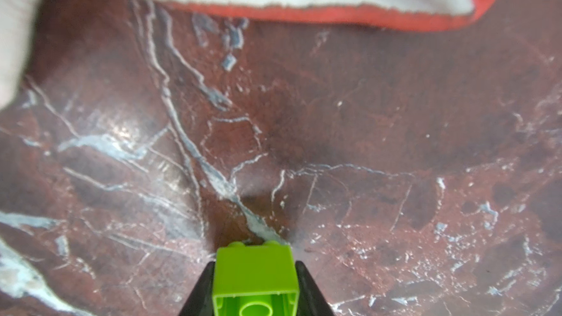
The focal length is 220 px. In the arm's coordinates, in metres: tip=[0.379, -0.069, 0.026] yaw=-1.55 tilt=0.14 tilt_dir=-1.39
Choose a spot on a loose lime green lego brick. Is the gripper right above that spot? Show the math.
Loose lime green lego brick: pixel (255, 288)
Going straight down, the gripper lands at: (255, 269)
Offset right in the image ≈ -0.002 m
Offset up in the image ≈ 0.012 m, after correcting for the viewing angle (in raw pixels, the point is below the landing spot)
Image right, in the arm's axes = (cos(yaw), sin(yaw)) = (cos(-1.55), sin(-1.55)) = (0.021, -1.000)
Image up, in the arm's axes = (-sin(yaw), cos(yaw)) = (1.000, 0.021)
Move = offset right × image right + offset up × image up = -0.002 × (0.021, -1.000) + 0.012 × (1.000, 0.021) = (0.012, 0.002) m
New position = tip + move = (0.379, -0.069) + (0.012, 0.002) = (0.391, -0.067) m
Distance to move = √(0.012² + 0.002²) = 0.012 m
Lined up (within 0.02 m)? 0.012 < 0.02, so yes
